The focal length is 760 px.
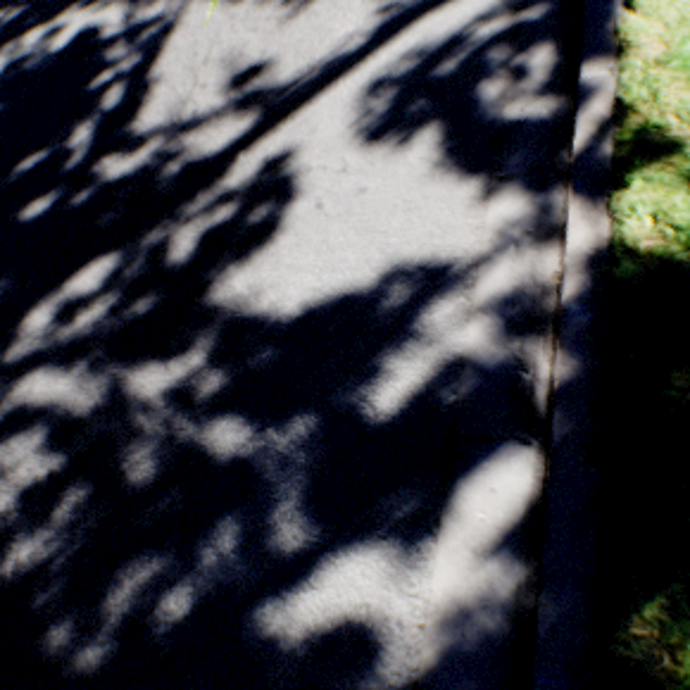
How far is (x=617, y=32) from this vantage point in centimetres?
364

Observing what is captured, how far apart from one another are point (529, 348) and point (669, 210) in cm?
75

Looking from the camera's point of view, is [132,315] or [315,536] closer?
[315,536]

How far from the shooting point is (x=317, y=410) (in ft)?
9.91

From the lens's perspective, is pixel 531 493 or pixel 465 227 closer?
pixel 531 493

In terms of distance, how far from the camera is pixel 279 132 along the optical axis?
4164 millimetres

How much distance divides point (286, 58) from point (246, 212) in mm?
1250

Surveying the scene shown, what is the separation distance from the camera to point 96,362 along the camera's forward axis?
3.54 m

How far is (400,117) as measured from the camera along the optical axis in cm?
394

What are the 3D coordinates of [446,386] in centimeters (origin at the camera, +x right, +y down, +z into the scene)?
(39, 17, 291)

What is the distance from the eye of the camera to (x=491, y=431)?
9.00 feet

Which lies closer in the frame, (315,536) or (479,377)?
(315,536)

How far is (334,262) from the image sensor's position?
11.4 ft

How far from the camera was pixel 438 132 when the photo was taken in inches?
149

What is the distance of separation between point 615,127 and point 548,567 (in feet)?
6.42

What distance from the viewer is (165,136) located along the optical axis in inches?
176

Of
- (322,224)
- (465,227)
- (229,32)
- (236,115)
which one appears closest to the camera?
(465,227)

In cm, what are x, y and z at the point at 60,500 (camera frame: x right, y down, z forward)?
(-118, 65, 313)

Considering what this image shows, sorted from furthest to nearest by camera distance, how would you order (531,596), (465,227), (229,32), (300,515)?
(229,32) > (465,227) > (300,515) > (531,596)

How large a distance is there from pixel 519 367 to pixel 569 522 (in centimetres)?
70

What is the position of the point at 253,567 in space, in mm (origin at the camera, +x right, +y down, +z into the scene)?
(-328, 806, 2701)

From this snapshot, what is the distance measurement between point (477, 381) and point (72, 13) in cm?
461

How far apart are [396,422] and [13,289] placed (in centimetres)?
234
